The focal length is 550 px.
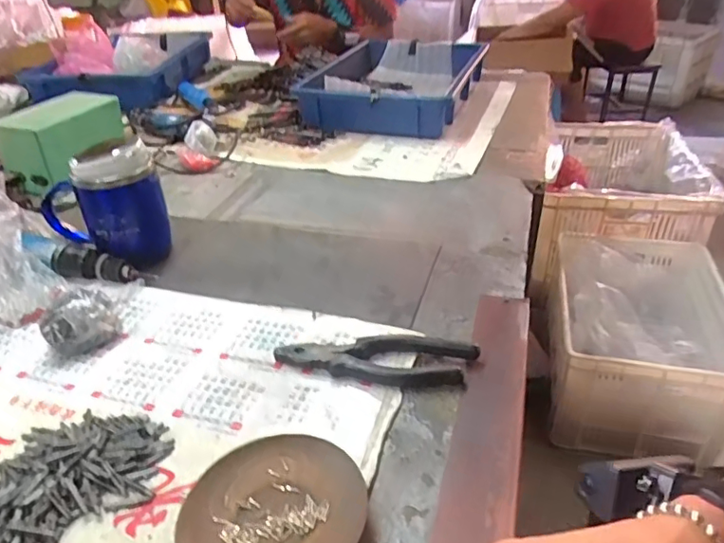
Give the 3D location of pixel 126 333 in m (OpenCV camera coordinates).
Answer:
(-0.227, 0.059, 0.532)

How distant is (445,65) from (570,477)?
3.074 feet

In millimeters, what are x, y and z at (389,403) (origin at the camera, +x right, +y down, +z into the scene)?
(22, 105, 440)

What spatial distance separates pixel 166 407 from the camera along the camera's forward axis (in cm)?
44.7

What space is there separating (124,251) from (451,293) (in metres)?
0.361

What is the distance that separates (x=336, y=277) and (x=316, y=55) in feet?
3.055

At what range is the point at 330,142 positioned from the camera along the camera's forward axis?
3.141ft

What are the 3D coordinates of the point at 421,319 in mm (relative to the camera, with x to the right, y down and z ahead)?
(56, 46, 519)

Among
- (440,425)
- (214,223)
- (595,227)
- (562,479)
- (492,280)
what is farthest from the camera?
(595,227)

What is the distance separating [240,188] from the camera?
2.647ft

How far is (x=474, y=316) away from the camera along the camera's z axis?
518mm

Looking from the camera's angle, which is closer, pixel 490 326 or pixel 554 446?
pixel 490 326

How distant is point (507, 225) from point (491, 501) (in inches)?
15.06

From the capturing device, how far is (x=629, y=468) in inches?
11.91

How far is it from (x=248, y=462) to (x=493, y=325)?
0.810 feet

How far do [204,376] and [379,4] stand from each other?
149.3 centimetres

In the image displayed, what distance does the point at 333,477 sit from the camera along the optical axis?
1.202 ft

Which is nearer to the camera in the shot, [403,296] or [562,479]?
[403,296]

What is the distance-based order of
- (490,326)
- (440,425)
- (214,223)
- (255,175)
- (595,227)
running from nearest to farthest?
(440,425) < (490,326) < (214,223) < (255,175) < (595,227)

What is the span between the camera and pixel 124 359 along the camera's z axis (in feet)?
1.644

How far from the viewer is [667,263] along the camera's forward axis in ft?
4.423

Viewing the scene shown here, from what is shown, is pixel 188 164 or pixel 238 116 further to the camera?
pixel 238 116

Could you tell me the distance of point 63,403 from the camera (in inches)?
18.00
